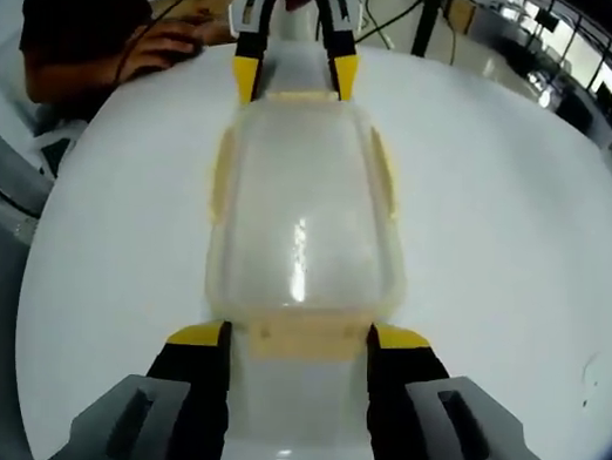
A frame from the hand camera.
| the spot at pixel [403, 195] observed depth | 16.2cm. |
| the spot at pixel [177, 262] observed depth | 13.5cm. |
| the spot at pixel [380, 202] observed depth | 15.3cm. |
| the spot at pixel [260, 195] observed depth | 15.2cm. |
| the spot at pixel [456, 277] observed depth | 13.8cm. |
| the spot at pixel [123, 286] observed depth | 12.4cm. |
